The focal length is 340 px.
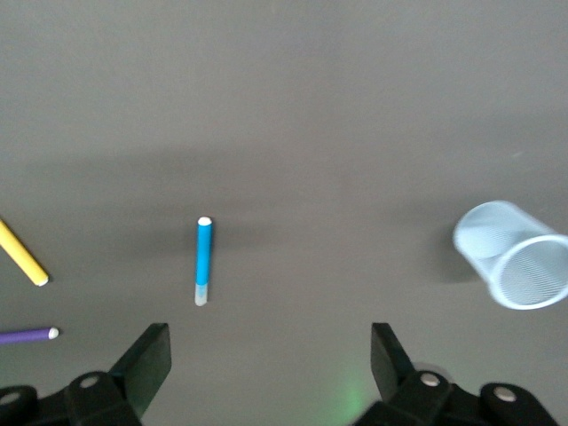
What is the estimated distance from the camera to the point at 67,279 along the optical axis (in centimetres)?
46.6

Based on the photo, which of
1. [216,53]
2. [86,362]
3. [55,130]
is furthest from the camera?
[86,362]

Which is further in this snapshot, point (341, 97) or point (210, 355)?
point (210, 355)

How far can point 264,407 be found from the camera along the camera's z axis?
0.59 metres

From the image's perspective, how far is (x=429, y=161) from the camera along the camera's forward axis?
0.39 m

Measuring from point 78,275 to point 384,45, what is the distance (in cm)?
47.2

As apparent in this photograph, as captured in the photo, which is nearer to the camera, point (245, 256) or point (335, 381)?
point (245, 256)

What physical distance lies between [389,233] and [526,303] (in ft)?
0.53

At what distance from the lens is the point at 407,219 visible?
425 millimetres

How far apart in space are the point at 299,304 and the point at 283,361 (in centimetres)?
11.8

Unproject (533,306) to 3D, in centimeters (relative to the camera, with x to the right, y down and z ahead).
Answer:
(26.3, 9.8, 36.2)

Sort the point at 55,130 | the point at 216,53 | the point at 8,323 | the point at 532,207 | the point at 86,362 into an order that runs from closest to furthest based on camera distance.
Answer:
1. the point at 216,53
2. the point at 55,130
3. the point at 532,207
4. the point at 8,323
5. the point at 86,362

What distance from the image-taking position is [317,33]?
33.3 centimetres

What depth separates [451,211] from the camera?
1.377ft

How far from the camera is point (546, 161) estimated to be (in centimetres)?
39.1

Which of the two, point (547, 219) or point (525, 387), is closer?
point (547, 219)

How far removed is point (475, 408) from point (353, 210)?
0.33 meters

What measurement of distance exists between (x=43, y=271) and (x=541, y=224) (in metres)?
0.65

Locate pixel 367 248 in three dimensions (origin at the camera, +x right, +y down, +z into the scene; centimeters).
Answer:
(10.5, 4.3, 44.3)

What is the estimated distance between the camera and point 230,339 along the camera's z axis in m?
0.52

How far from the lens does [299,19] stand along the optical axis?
32.8 cm

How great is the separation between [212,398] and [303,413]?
6.31 inches

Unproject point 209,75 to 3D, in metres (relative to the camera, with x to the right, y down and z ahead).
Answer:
(-0.079, -0.142, 0.351)
